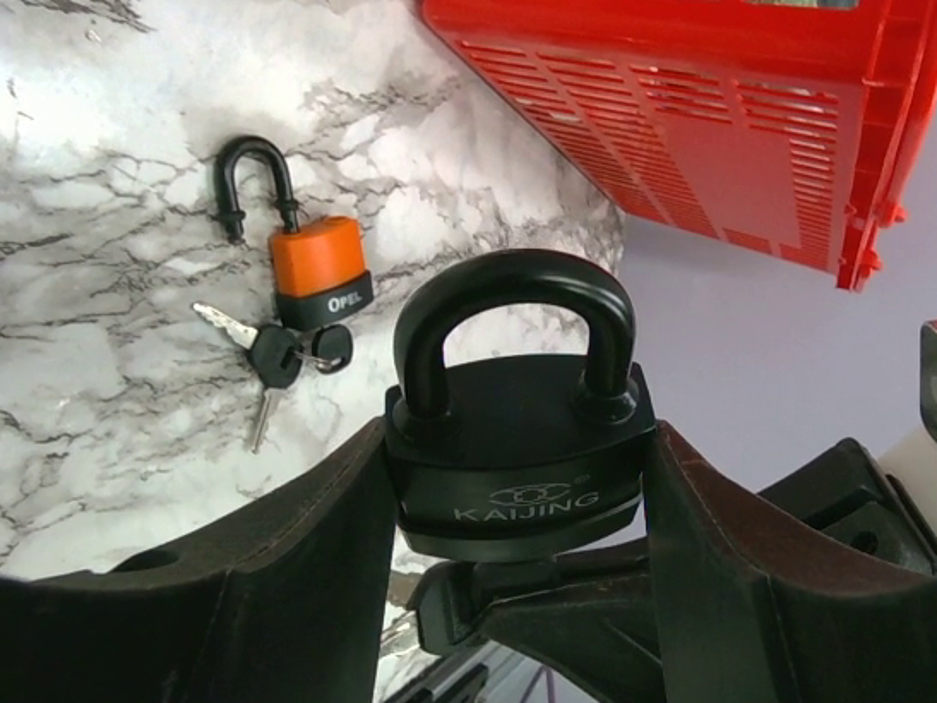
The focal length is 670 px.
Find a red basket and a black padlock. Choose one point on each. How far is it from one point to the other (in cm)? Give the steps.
Red basket: at (747, 120), depth ≈ 31.4 cm
Black padlock: at (516, 453), depth ≈ 12.8 cm
Gap across the image ≈ 16.1 cm
Depth gap = 31.4 - 12.8 = 18.6 cm
Distance = √(gap across the image² + depth gap²) = √(16.1² + 18.6²) = 24.6 cm
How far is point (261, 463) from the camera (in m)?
0.317
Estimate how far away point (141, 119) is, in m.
0.227
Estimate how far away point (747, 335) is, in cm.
72.2
